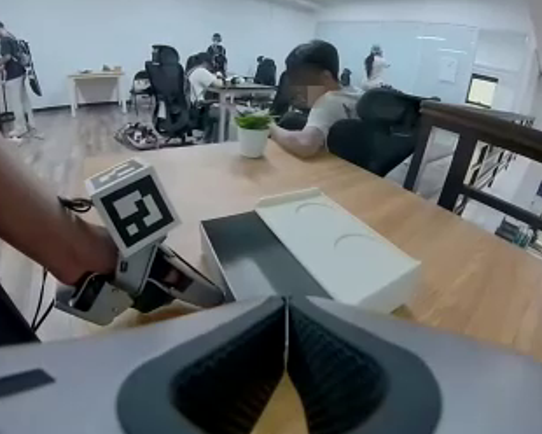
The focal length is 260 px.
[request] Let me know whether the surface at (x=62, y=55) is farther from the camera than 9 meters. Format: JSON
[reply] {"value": false}
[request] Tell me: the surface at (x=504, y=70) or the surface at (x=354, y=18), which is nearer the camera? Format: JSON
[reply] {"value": "surface at (x=504, y=70)"}
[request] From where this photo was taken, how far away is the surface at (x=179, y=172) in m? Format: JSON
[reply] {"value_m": 0.7}
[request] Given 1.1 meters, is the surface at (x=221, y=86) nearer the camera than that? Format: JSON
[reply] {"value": false}
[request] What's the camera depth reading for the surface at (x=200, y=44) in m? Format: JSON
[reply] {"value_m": 4.6}
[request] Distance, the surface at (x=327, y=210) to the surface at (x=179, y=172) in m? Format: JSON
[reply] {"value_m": 0.5}
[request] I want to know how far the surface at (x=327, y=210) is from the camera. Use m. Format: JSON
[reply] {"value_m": 0.5}
